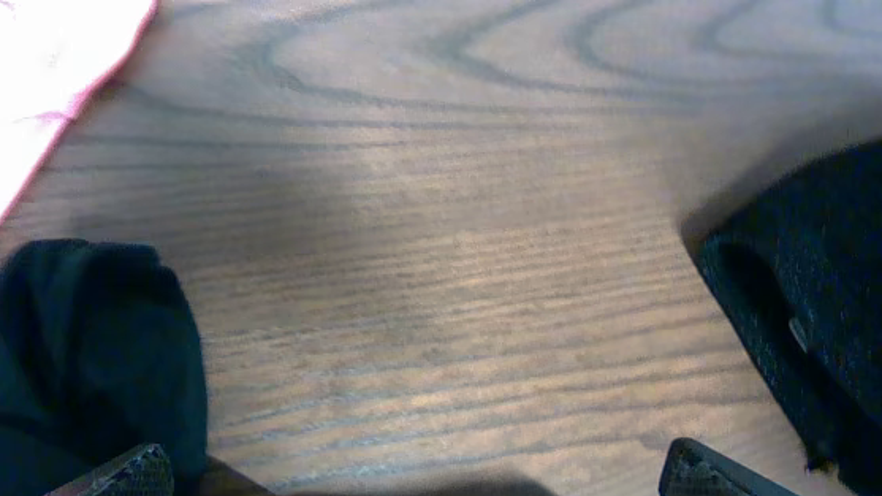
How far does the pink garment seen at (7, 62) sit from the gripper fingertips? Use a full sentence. From the end effector fingertips to the pink garment seen at (7, 62) it is 258 mm.
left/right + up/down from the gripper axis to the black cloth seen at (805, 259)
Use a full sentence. Aligning the claw with the black cloth seen at (805, 259) in the gripper's frame takes 217 mm to the right and 36 mm down.
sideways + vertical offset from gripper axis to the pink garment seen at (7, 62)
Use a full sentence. To center the pink garment seen at (7, 62) on the tool axis, the gripper moves 178 mm to the left and 62 mm up.
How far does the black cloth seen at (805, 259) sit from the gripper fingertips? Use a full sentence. From the end effector fingertips to the black cloth seen at (805, 259) it is 287 mm.
